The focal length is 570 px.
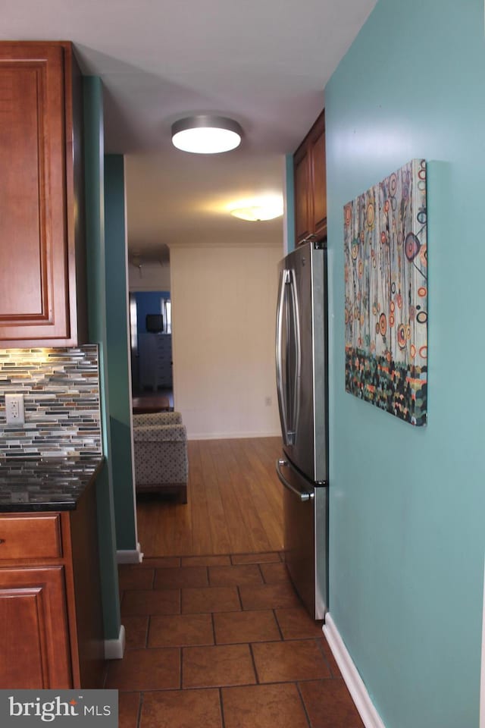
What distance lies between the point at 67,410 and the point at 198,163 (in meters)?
1.83

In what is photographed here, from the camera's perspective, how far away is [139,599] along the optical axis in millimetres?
2984

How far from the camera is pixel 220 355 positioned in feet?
23.7

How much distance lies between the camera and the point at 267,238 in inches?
264

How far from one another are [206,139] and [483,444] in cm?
216

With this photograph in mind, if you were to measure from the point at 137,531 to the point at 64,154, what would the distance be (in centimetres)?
260

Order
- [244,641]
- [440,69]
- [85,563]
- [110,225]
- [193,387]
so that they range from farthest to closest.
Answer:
[193,387] → [110,225] → [244,641] → [85,563] → [440,69]

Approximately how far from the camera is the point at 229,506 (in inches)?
177

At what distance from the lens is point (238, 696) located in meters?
2.21

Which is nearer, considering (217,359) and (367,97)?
(367,97)

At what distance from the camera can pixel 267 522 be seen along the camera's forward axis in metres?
4.10

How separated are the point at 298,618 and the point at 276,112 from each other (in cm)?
243

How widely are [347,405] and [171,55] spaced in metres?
1.47

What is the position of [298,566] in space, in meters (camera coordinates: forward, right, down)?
(2.91, 0.29, 1.04)

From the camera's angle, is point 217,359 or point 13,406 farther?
point 217,359

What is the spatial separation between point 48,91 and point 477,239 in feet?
5.34

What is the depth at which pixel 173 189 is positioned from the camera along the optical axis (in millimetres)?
4098

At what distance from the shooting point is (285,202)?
3.38m

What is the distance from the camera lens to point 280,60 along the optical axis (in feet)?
7.05

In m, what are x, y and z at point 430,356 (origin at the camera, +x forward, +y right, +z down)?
(1.44, 0.48, -0.02)

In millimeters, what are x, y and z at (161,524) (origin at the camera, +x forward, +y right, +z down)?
(4152, -596, 1172)

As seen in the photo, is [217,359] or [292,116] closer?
[292,116]

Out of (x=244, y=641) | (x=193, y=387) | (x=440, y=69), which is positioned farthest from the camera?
(x=193, y=387)
